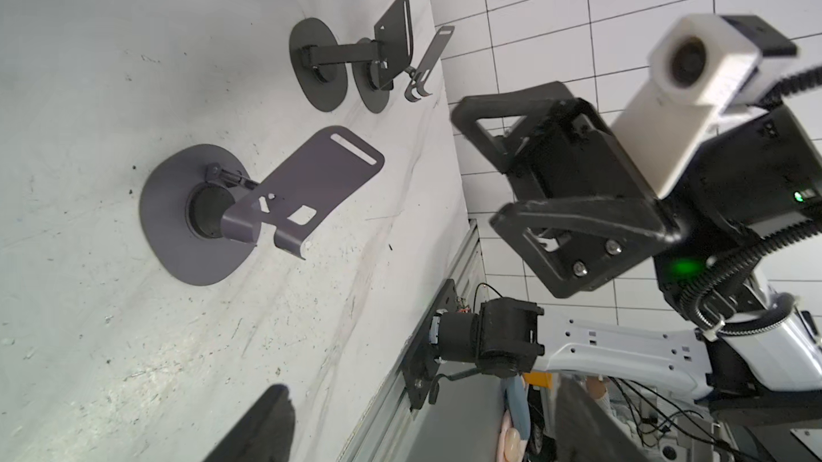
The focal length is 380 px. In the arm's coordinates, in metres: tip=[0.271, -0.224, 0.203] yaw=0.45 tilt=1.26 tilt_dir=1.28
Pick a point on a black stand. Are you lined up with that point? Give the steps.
Black stand: at (207, 209)
Going straight down, the gripper lands at: (31, 361)
Error right in the image ≈ 0.071 m
Error up in the image ≈ 0.080 m
Image right, in the arm's axes = (cos(yaw), sin(yaw)) = (cos(0.45), sin(0.45)) = (0.900, 0.435)
Image up, in the arm's axes = (-sin(yaw), cos(yaw)) = (-0.435, 0.900)
Move = error right * image right + error up * image up = 0.071 * (0.900, 0.435) + 0.080 * (-0.435, 0.900) = (0.029, 0.103) m
Goal = tip + move = (0.271, -0.224) + (0.029, 0.103) = (0.300, -0.121) m
Distance to move = sqrt(0.029^2 + 0.103^2) = 0.107 m
Lined up (within 0.02 m)? 0.107 >= 0.02, so no
